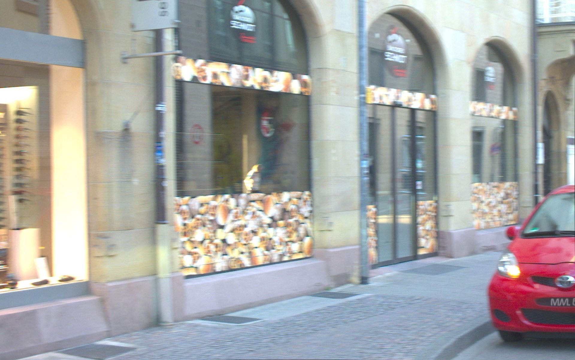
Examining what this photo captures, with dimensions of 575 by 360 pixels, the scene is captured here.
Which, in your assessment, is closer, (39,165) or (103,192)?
(103,192)

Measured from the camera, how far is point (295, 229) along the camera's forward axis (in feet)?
39.4

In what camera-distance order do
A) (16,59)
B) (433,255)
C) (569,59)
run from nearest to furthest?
(16,59)
(433,255)
(569,59)

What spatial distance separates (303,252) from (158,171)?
3221mm

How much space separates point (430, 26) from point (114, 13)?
7.22 meters

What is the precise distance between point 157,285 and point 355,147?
4318 millimetres

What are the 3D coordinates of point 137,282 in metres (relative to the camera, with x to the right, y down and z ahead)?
(-1.33, 0.94, 9.21)

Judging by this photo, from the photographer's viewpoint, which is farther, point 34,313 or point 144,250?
point 144,250

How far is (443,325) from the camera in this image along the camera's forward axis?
9.94 metres

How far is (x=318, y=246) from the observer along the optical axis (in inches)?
493

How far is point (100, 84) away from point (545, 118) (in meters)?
12.6

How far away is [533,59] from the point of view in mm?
19241

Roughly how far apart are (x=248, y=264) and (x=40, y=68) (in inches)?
142

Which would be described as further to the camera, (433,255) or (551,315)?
(433,255)

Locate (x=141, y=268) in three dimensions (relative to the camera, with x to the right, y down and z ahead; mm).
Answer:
(-1299, 817, 9232)

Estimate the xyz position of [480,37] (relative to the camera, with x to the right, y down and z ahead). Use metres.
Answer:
(3.20, -2.25, 16.85)

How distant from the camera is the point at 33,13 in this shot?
9.66 metres

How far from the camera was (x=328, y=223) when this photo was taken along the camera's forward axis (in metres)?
12.5

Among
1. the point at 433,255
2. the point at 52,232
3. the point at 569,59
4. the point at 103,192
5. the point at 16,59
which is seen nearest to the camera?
the point at 16,59

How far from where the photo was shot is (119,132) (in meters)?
8.97

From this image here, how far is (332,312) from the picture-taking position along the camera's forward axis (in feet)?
35.8

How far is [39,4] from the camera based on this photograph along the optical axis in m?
9.62

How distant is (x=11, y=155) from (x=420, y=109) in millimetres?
6978
